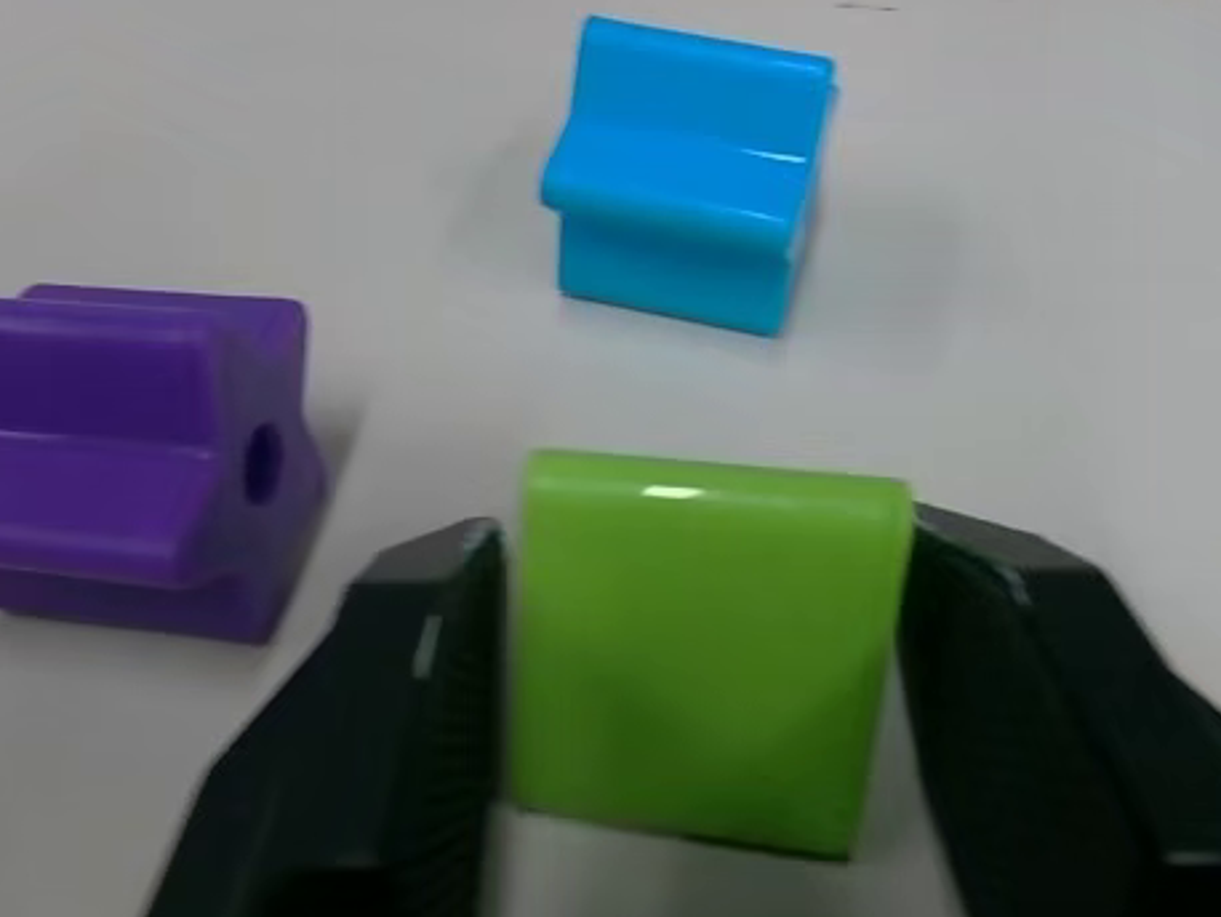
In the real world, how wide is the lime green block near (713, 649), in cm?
~2.9 cm
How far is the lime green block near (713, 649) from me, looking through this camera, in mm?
~81 mm
